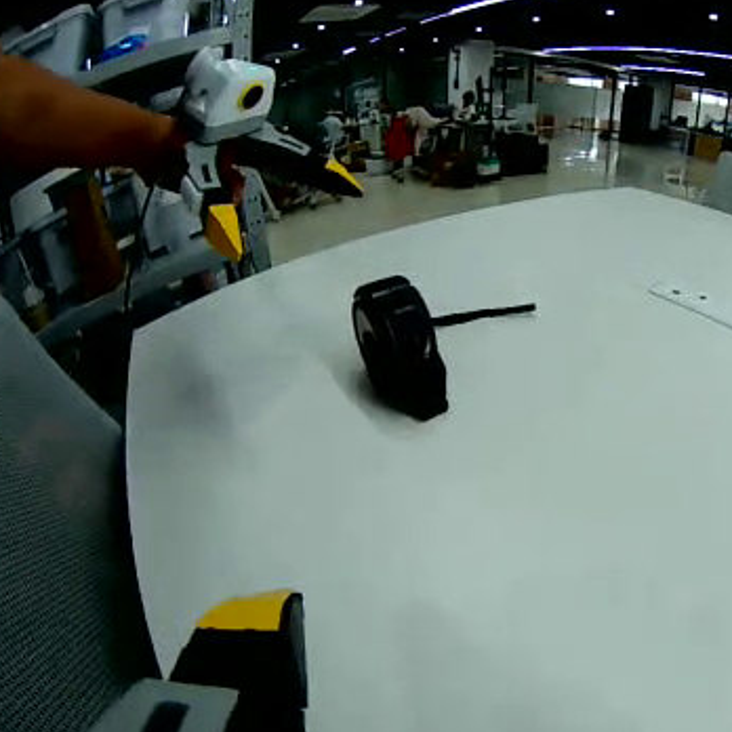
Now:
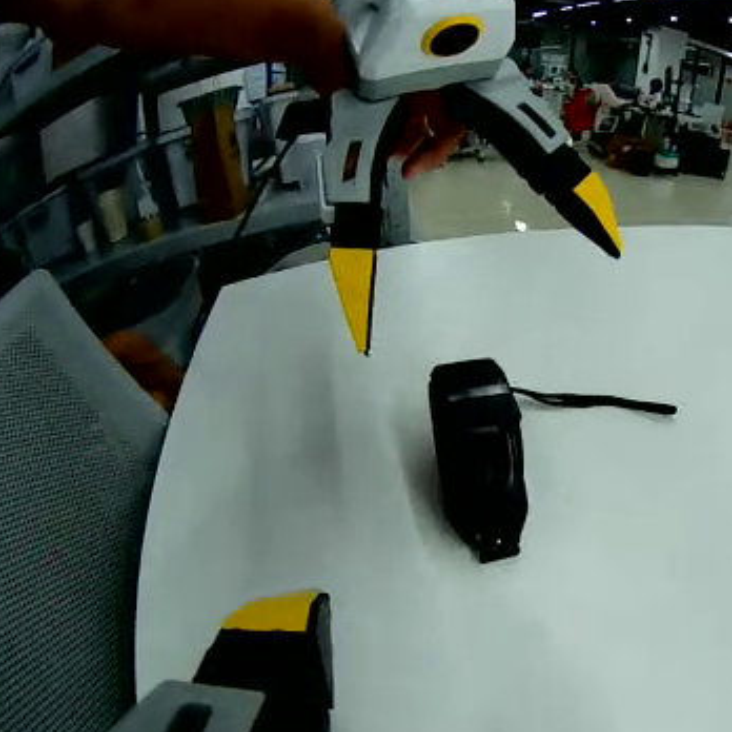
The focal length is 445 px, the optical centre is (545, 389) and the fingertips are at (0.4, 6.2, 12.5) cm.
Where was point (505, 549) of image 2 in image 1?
[437, 408]
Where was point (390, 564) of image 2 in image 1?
[350, 443]
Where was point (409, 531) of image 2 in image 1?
[358, 420]
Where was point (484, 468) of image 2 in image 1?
[412, 335]
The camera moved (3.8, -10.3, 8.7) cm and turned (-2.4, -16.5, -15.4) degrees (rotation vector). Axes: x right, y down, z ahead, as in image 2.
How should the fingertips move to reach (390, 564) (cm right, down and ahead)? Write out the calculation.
Match in image 1: (350, 443)
Lens distortion: too large to triangulate
Depth ~ 23.4 cm
Right of the camera ~ -9.0 cm
Down from the camera ~ 10.2 cm
From the fingertips = (right, down, depth) - fingertips = (-9.0, 10.2, 23.4) - (0.4, 6.2, 12.5) = (-9.4, 4.0, 10.9) cm
If I closed now, would that point be between the fingertips? no
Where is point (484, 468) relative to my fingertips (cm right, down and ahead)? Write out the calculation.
Match in image 1: (412, 335)
Lens distortion: small
With the camera's turn undone = (412, 335) rotated by (2.4, 16.5, 15.4) degrees = (563, 303)
Parallax in y = 303 - 468 = -165 px
Pixels from centre = 303 - 389 = -86 px
Depth = (focal length * move down - pixels from centre * move ahead) / parallax = (445 * (-10.3) - (-86) * 8.7) / (-165) = (-4583.5 - (-748.2)) / (-165) = -3835.3 / (-165) = 23.2 cm
Right of the camera = (x - centre x) * depth / focal length = (484 - 545) * 23.2 / 445 = -3.2 cm
Down from the camera = (y - centre y) * depth / focal length = (468 - 389) * 23.2 / 445 = 4.1 cm
From the fingertips = (right, down, depth) - fingertips = (-3.2, 4.1, 23.2) - (0.4, 6.2, 12.5) = (-3.6, -2.1, 10.7) cm
If I closed now, would that point be between the fingertips? no
